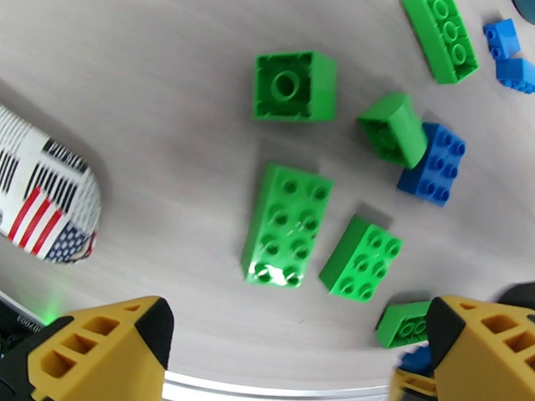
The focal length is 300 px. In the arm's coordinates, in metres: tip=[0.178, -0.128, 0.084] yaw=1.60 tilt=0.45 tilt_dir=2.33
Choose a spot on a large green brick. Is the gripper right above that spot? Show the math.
Large green brick: at (286, 225)
Going straight down, the gripper lands at: (251, 253)
Error right in the picture: about 0.016 m
Error up in the picture: about 0.015 m
Picture right, in the arm's axes = (cos(yaw), sin(yaw)) = (cos(1.60), sin(1.60)) = (-0.029, 1.000)
Picture up, in the arm's axes = (-sin(yaw), cos(yaw)) = (-1.000, -0.029)
Move = error right * picture right + error up * picture up = 0.016 * (-0.029, 1.000) + 0.015 * (-1.000, -0.029) = (-0.015, 0.016) m
New position = tip + move = (0.178, -0.128) + (-0.015, 0.016) = (0.163, -0.112) m
Distance to move = sqrt((-0.015)^2 + 0.016^2) = 0.022 m
Lined up (within 0.02 m)? 0.022 >= 0.02, so no
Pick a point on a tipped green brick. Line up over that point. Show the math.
Tipped green brick: at (391, 130)
Going straight down, the gripper lands at: (251, 253)
Error right in the picture: about 0.070 m
Error up in the picture: about 0.062 m
Picture right, in the arm's axes = (cos(yaw), sin(yaw)) = (cos(1.60), sin(1.60)) = (-0.029, 1.000)
Picture up, in the arm's axes = (-sin(yaw), cos(yaw)) = (-1.000, -0.029)
Move = error right * picture right + error up * picture up = 0.070 * (-0.029, 1.000) + 0.062 * (-1.000, -0.029) = (-0.064, 0.068) m
New position = tip + move = (0.178, -0.128) + (-0.064, 0.068) = (0.114, -0.060) m
Distance to move = sqrt((-0.064)^2 + 0.068^2) = 0.093 m
Lined up to begin with (within 0.02 m)? 0.093 >= 0.02, so no
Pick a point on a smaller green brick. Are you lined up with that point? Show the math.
Smaller green brick: at (361, 258)
Going straight down, the gripper lands at: (251, 253)
Error right in the picture: about 0.063 m
Error up in the picture: about -0.012 m
Picture right, in the arm's axes = (cos(yaw), sin(yaw)) = (cos(1.60), sin(1.60)) = (-0.029, 1.000)
Picture up, in the arm's axes = (-sin(yaw), cos(yaw)) = (-1.000, -0.029)
Move = error right * picture right + error up * picture up = 0.063 * (-0.029, 1.000) + (-0.012) * (-1.000, -0.029) = (0.010, 0.063) m
New position = tip + move = (0.178, -0.128) + (0.010, 0.063) = (0.188, -0.065) m
Distance to move = sqrt(0.010^2 + 0.063^2) = 0.064 m
Lined up (within 0.02 m)? 0.064 >= 0.02, so no
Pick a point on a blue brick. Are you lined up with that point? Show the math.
Blue brick: at (432, 164)
Going straight down, the gripper lands at: (251, 253)
Error right in the picture: about 0.112 m
Error up in the picture: about 0.042 m
Picture right, in the arm's axes = (cos(yaw), sin(yaw)) = (cos(1.60), sin(1.60)) = (-0.029, 1.000)
Picture up, in the arm's axes = (-sin(yaw), cos(yaw)) = (-1.000, -0.029)
Move = error right * picture right + error up * picture up = 0.112 * (-0.029, 1.000) + 0.042 * (-1.000, -0.029) = (-0.045, 0.111) m
New position = tip + move = (0.178, -0.128) + (-0.045, 0.111) = (0.133, -0.017) m
Distance to move = sqrt((-0.045)^2 + 0.111^2) = 0.120 m
Lined up (within 0.02 m)? 0.120 >= 0.02, so no
